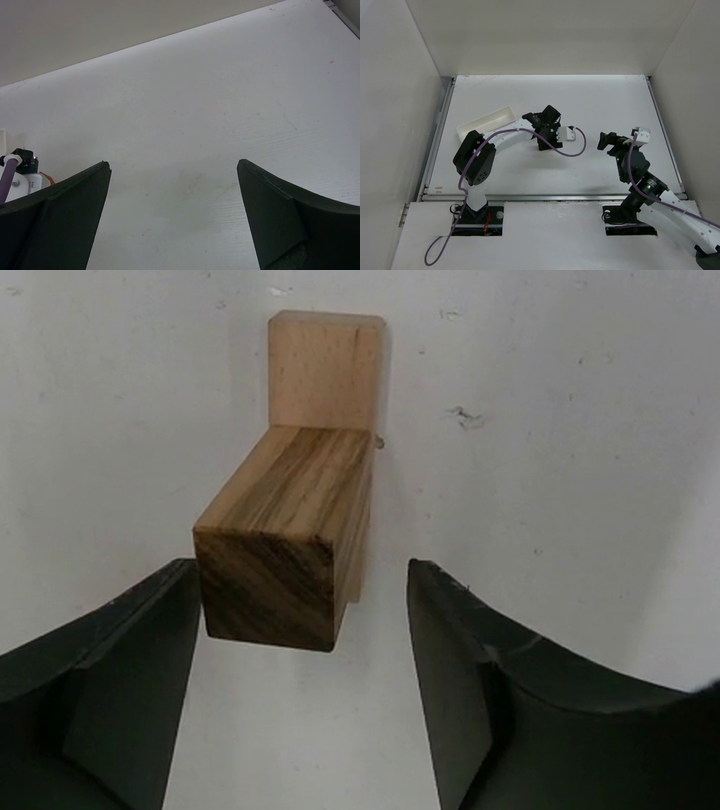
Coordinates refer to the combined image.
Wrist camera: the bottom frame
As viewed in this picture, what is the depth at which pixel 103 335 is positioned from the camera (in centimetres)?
18.0

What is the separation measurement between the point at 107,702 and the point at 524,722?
0.06 m

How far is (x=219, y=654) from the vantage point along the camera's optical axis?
0.796 feet

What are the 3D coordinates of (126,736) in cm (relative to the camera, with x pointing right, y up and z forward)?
(-3.8, -3.2, 9.8)

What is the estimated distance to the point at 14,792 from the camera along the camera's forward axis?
0.209ft

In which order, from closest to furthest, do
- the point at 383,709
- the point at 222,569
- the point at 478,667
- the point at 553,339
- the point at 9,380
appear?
the point at 478,667 < the point at 222,569 < the point at 553,339 < the point at 9,380 < the point at 383,709

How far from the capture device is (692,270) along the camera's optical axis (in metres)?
0.15

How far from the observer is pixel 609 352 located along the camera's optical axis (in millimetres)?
164

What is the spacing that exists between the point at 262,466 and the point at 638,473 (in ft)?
0.36

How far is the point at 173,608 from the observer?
0.418 ft

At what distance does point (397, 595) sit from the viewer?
215mm

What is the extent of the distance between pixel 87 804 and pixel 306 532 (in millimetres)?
60

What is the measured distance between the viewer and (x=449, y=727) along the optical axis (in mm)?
105

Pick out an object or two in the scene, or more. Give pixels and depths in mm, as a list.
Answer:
- pale tan block [324, 369]: 163 mm
- dark brown wood block [271, 576]: 125 mm

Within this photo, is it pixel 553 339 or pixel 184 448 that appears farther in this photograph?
pixel 184 448

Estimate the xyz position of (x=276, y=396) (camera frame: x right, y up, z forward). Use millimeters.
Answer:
(-23, 40, 168)

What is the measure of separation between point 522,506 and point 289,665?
10.8cm

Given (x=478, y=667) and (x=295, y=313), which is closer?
(x=478, y=667)
